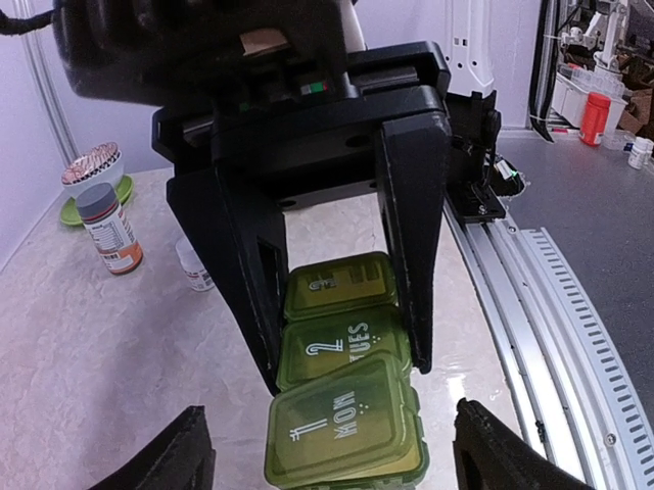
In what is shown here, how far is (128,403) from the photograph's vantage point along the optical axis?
27.5 centimetres

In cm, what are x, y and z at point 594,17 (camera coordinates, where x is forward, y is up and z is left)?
(77.0, 73.2, -85.5)

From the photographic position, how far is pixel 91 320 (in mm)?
354

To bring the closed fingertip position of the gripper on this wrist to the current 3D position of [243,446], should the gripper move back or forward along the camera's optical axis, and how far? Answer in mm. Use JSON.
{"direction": "forward", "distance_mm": 154}

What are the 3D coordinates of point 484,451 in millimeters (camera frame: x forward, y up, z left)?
(71, -50, -38)

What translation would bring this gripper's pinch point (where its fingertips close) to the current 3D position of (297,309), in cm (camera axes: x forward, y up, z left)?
(2.6, 2.9, 1.1)

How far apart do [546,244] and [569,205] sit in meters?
0.117

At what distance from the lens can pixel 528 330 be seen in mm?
306

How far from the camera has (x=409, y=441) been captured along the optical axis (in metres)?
0.075

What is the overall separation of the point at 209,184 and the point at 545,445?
299 millimetres

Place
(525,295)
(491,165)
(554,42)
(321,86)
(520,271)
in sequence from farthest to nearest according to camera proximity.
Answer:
1. (554,42)
2. (491,165)
3. (520,271)
4. (525,295)
5. (321,86)

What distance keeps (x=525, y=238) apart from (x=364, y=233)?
0.671 feet

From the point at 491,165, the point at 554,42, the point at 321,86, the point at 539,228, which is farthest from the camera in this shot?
the point at 554,42

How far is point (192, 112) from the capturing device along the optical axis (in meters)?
0.106

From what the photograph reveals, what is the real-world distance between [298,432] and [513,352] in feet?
0.910

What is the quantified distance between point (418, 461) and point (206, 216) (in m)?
0.086

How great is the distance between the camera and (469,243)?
409mm

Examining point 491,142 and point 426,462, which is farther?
point 491,142

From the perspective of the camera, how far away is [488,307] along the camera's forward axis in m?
0.333

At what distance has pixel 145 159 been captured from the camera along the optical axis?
70.0cm

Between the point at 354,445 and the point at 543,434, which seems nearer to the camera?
the point at 354,445

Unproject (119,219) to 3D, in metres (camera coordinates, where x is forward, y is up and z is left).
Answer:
(0.376, 0.030, 0.246)

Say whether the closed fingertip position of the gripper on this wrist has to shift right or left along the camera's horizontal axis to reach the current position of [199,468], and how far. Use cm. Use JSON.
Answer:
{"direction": "left", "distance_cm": 3.7}

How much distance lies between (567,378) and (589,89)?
66.3 cm

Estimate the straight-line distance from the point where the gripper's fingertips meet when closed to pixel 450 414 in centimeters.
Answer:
20.6

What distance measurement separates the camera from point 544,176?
512mm
